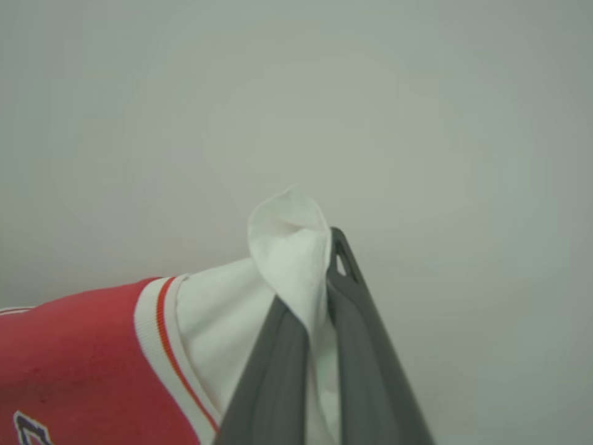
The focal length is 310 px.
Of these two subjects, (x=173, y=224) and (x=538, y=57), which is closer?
(x=538, y=57)

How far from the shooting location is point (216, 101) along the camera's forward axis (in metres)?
0.255

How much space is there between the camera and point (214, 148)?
0.267 metres

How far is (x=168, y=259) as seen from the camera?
0.997 feet

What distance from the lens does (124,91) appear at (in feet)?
0.857

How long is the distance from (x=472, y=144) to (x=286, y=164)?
15.7 cm

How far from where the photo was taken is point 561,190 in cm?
23.9

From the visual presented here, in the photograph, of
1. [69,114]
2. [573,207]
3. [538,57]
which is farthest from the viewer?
[69,114]

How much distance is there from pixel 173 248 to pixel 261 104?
0.160 m

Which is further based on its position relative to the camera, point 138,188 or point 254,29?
point 138,188

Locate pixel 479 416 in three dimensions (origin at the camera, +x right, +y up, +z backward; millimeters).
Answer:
(206, -220, -319)

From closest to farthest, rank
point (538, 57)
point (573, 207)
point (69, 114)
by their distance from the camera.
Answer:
point (538, 57)
point (573, 207)
point (69, 114)

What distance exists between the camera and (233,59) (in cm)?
24.3

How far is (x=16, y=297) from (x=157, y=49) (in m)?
0.315

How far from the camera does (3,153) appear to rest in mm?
293

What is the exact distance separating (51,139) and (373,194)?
0.979 feet

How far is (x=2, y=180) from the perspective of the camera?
302mm

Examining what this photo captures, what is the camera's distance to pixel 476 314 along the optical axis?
11.08 inches

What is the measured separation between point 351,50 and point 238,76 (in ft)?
0.304

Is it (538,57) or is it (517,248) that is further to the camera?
(517,248)

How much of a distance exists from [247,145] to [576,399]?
1.445ft

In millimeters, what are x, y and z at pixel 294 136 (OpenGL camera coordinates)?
(-2, 74, -256)

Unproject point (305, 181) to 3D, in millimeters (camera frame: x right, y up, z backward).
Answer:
(8, 37, -266)
